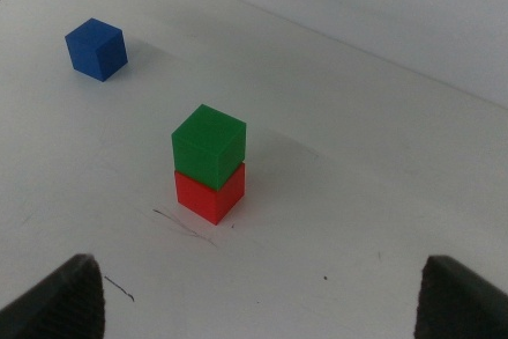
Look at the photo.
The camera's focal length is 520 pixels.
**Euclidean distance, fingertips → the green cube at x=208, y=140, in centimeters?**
34.9

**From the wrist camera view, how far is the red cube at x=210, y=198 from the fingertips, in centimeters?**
38.7

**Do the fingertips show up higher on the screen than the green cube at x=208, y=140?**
no

